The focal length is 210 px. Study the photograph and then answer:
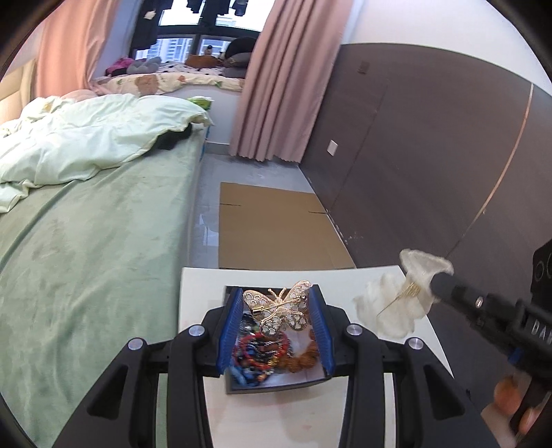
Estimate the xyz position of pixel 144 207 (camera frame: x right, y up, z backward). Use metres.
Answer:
(-0.268, 0.059, -0.368)

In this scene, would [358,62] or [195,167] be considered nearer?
[195,167]

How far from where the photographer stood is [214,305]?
26.8 centimetres

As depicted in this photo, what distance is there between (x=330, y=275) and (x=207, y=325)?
0.312m

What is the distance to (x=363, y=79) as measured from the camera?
0.954 meters

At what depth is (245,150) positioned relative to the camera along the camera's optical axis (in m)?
1.553

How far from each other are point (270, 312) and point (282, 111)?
1.573 meters

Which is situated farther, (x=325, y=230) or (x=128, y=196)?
(x=325, y=230)

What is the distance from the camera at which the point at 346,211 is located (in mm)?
1194

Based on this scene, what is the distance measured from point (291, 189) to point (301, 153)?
1.393 feet

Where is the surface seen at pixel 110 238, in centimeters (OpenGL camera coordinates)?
(-28.6, -0.5, -28.5)

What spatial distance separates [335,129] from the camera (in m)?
1.284

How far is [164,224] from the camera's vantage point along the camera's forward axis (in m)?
0.355

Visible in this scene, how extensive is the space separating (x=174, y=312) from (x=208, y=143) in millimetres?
1600

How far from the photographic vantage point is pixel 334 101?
4.169 ft

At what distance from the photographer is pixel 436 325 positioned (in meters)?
0.572

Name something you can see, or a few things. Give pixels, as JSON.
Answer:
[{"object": "jewelry box", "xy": [276, 383]}, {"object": "bed", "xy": [86, 258]}]

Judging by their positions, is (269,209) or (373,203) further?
(269,209)
